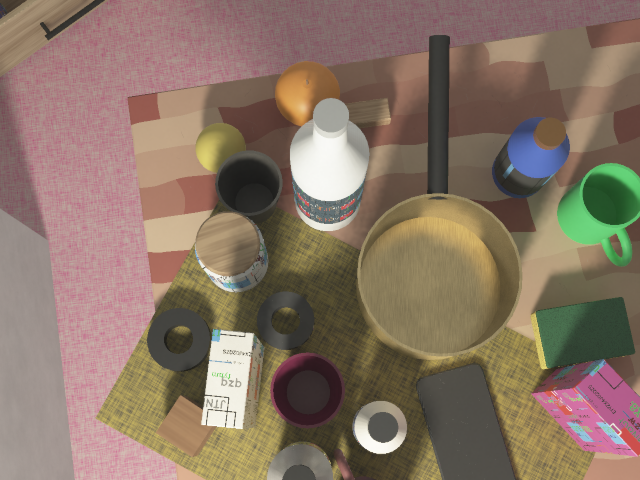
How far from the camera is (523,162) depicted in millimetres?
973

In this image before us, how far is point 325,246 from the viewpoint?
1069mm

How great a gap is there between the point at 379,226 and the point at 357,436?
22.1 centimetres

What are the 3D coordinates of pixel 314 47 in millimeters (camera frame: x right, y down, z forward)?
(-11, -382, 1866)

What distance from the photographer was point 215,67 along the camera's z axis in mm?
1858

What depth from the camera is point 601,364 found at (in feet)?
2.85

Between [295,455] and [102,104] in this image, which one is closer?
[295,455]

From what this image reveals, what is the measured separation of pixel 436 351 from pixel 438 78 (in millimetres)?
299

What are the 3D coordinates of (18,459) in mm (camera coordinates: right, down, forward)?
(-453, 330, 1413)

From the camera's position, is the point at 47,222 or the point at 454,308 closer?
the point at 454,308

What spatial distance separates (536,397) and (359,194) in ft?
0.98

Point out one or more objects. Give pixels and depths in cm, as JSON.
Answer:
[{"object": "cup", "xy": [249, 185], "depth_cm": 107.9}]

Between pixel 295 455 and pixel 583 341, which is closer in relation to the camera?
pixel 295 455

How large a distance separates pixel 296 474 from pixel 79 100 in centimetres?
121.1

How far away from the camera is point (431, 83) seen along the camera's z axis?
3.243ft

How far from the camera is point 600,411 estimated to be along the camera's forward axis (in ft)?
2.83

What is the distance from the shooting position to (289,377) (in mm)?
1025

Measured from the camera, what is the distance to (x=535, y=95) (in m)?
1.10
